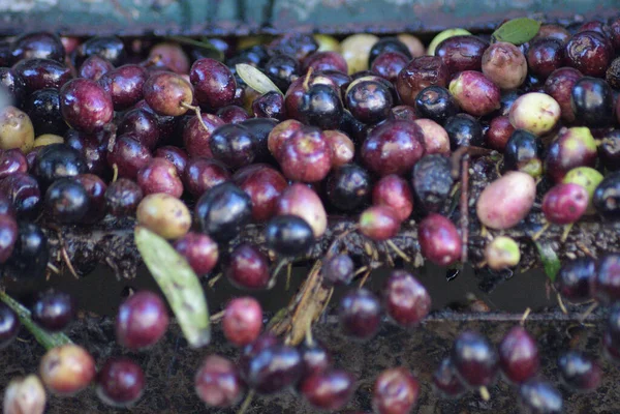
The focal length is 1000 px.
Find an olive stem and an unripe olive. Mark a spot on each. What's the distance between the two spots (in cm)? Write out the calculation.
Olive stem: at (464, 206), depth ≈ 31.0 cm
Unripe olive: at (506, 200), depth ≈ 30.5 cm
Gap in the image plane ≈ 1.2 cm
Depth gap = 31.0 - 30.5 = 0.5 cm
Distance = √(gap in the image plane² + depth gap²) = √(1.2² + 0.5²) = 1.3 cm
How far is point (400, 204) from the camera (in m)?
0.309
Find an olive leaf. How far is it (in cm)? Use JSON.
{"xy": [177, 286], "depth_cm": 28.9}
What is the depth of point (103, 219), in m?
0.326
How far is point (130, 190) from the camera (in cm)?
31.2
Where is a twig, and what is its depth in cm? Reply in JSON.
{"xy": [65, 254], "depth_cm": 31.3}
